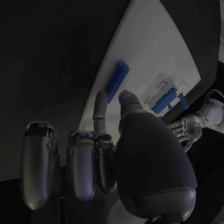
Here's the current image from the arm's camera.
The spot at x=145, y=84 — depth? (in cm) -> 17.5 cm from the camera.
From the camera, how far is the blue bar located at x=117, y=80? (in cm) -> The depth is 12.7 cm.
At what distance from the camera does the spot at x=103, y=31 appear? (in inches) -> I'd estimate 3.6 in.
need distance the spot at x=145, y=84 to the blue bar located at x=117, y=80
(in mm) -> That's roughly 73 mm.
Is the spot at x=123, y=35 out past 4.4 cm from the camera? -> Yes.
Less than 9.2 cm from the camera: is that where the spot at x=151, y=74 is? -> No.
